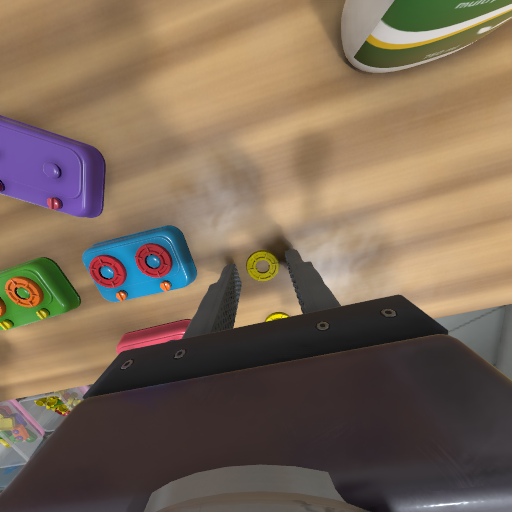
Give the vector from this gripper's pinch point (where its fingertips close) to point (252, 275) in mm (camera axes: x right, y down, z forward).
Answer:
(-10, 7, 4)

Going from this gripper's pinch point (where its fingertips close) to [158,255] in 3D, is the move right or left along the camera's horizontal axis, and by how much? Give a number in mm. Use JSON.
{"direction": "left", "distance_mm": 88}

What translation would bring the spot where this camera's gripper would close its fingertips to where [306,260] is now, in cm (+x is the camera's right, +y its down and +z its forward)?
(4.2, -0.8, 0.1)

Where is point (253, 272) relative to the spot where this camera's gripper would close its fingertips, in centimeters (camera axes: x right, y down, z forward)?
(-0.9, 0.4, 0.4)

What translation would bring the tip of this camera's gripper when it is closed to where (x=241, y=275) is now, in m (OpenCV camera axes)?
(-0.020, 0.007, 0.008)

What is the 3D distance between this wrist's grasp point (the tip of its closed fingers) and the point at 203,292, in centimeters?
6.6

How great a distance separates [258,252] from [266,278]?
0.090 feet

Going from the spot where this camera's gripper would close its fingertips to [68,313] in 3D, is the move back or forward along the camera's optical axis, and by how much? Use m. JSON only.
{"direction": "forward", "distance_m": 0.026}

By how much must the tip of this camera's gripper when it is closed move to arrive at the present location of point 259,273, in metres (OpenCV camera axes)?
(-0.003, 0.005, 0.003)

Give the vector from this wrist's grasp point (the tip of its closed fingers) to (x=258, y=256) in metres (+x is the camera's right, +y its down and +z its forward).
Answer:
(-0.004, -0.011, -0.002)

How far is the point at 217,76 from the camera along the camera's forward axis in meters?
0.142

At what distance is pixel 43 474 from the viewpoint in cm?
4.4

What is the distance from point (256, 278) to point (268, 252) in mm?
29

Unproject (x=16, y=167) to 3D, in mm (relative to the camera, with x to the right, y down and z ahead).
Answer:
(-181, -67, 148)

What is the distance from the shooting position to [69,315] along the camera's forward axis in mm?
213

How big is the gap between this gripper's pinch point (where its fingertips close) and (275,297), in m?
0.037

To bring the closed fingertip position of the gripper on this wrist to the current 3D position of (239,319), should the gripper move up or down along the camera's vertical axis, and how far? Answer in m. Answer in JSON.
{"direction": "down", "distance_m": 0.056}

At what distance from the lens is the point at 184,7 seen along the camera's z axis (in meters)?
0.130

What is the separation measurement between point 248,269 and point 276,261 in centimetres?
2.7

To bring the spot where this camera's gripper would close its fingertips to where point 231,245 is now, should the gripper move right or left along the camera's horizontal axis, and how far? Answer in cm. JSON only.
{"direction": "left", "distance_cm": 2.9}
